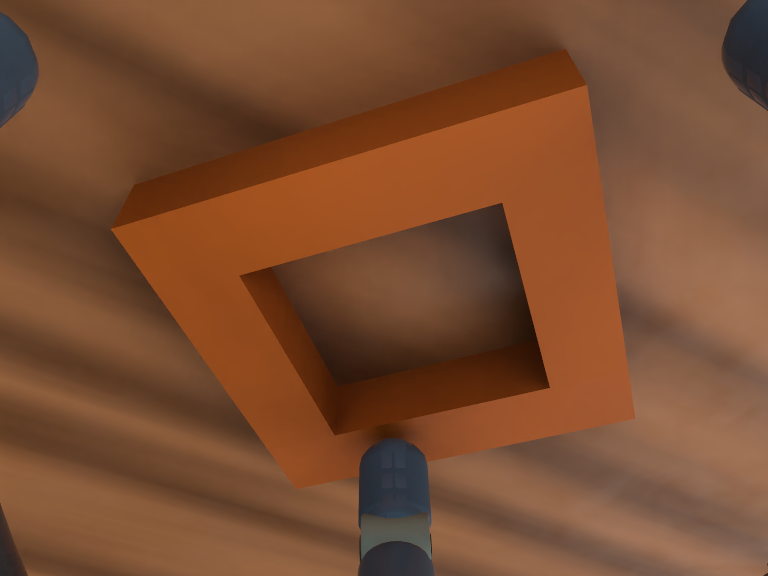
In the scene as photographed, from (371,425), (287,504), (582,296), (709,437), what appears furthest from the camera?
(287,504)

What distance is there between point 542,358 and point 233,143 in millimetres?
90

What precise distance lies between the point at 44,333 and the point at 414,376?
10.3 centimetres

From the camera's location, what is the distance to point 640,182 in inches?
6.27

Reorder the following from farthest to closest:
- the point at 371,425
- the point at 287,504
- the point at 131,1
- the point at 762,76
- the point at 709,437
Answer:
the point at 287,504 → the point at 709,437 → the point at 371,425 → the point at 131,1 → the point at 762,76

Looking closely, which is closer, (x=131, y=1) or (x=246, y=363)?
(x=131, y=1)

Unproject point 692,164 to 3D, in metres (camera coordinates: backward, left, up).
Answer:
(-0.156, -0.071, 0.028)

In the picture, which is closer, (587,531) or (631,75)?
(631,75)

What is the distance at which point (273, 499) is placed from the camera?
240mm

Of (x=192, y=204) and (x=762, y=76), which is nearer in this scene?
(x=762, y=76)

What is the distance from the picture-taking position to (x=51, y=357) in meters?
0.194

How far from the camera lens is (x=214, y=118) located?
0.148 meters

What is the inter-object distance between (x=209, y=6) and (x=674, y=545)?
0.249 meters

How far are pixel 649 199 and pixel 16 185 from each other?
14.8 cm

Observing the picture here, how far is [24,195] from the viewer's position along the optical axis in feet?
0.524

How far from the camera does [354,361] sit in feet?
0.644

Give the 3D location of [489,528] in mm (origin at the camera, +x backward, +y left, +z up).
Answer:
(-253, -39, -89)

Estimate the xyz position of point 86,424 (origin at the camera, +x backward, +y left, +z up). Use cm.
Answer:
(-21.3, 9.3, -4.3)

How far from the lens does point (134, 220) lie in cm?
14.4

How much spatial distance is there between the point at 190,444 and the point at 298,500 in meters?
0.045

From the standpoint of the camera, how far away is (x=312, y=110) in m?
0.147

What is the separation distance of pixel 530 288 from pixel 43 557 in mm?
222

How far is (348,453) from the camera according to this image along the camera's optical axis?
194 millimetres
